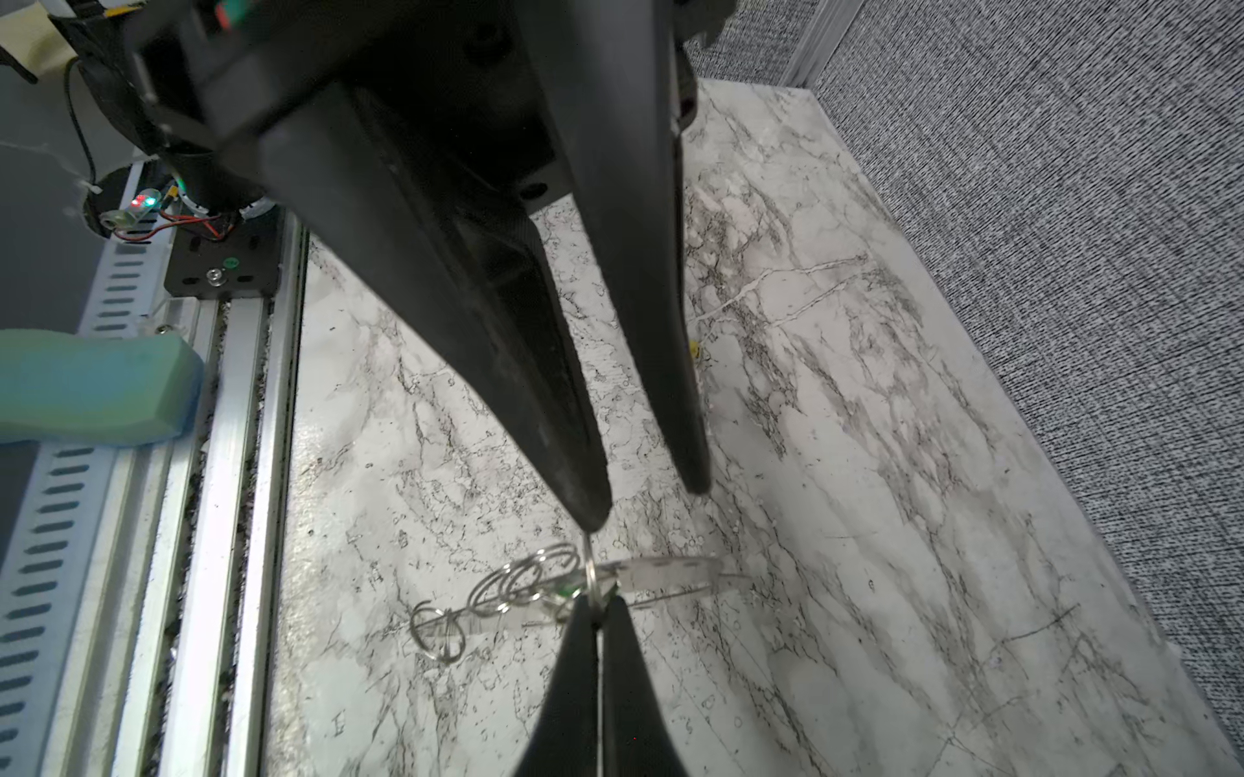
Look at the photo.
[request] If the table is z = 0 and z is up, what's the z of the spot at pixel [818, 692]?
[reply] Approx. 0.0 inches
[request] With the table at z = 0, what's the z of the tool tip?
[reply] Approx. 8.9 inches
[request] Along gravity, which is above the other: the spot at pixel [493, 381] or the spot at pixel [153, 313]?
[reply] The spot at pixel [493, 381]
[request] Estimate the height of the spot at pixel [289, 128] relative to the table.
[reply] Approx. 11.1 inches
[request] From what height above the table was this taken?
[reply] Approx. 13.0 inches
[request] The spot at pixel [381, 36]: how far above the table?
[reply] Approx. 11.6 inches
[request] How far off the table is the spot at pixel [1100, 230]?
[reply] Approx. 5.0 inches
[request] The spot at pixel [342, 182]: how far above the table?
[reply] Approx. 11.0 inches
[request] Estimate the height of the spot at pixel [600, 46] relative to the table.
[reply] Approx. 11.9 inches
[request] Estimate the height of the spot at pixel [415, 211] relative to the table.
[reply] Approx. 11.0 inches
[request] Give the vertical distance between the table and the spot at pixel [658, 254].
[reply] Approx. 11.3 inches
